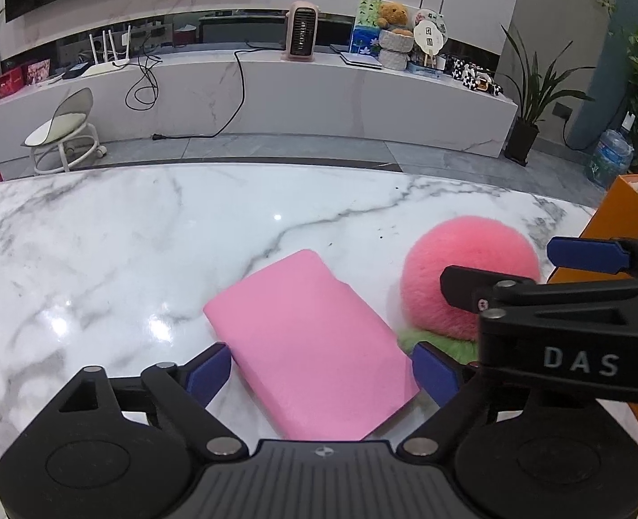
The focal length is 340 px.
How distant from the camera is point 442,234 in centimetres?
16.9

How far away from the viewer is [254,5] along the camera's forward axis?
1073 mm

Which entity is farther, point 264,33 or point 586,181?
point 586,181

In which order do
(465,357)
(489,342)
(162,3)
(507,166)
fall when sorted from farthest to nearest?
1. (507,166)
2. (162,3)
3. (465,357)
4. (489,342)

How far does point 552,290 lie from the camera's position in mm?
83

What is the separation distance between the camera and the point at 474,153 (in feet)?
4.645

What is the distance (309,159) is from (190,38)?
0.800m

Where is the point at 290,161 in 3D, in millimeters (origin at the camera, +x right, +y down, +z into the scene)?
(-101, -342, 1134)

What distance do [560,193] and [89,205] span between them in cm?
180.6

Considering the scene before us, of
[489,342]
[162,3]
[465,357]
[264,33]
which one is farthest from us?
[264,33]

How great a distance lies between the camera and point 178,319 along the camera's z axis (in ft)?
0.598

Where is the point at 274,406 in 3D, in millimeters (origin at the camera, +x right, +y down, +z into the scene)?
(-20, 65, 137)

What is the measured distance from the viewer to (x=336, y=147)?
1.245 meters

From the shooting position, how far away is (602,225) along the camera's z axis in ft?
0.579

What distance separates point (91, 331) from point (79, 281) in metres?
0.047

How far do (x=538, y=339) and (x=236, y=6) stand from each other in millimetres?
1512

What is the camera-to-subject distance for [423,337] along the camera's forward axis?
0.548 ft

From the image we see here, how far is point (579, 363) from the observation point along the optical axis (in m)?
0.058

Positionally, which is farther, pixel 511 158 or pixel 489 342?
pixel 511 158

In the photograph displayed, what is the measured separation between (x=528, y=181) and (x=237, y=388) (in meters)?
1.635

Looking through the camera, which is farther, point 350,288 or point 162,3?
point 162,3

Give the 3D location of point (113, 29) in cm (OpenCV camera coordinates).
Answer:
(-88.8, -99.9, 98.4)

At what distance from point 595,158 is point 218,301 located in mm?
2367
